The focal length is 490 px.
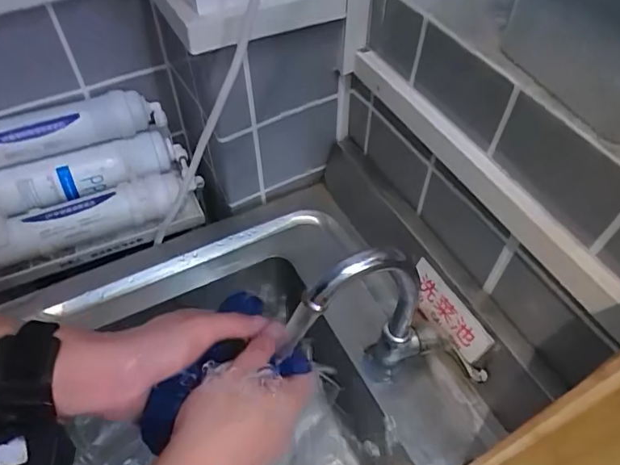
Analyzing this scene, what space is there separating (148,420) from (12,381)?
0.306 feet

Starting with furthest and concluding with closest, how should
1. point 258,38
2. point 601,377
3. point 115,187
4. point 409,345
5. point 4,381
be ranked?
1. point 115,187
2. point 409,345
3. point 258,38
4. point 4,381
5. point 601,377

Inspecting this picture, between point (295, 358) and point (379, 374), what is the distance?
0.447 feet

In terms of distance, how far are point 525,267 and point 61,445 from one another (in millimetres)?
343

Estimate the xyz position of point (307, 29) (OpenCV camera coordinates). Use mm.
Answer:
(-2, -171, 410)

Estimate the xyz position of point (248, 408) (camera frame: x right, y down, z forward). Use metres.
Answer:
(-0.040, 0.113, 0.311)

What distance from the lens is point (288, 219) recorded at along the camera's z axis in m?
0.562

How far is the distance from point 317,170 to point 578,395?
370 mm

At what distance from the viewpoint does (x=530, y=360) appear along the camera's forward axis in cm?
40.5

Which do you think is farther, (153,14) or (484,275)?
(153,14)

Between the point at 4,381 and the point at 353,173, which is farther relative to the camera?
the point at 353,173

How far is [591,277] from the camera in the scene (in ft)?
1.014

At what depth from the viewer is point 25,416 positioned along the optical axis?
0.937 feet

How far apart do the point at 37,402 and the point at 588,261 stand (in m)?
0.353

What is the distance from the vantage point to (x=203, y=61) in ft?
1.615

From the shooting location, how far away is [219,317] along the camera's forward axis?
1.178ft

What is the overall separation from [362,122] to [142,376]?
0.337 m

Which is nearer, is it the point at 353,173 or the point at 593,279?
the point at 593,279

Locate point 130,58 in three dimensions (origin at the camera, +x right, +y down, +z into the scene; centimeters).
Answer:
(-25.7, -24.9, 68.0)

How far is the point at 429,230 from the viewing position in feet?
1.549

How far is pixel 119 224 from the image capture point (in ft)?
1.759

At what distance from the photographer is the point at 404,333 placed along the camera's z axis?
410 millimetres

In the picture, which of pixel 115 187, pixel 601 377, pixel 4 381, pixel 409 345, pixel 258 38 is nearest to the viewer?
pixel 601 377
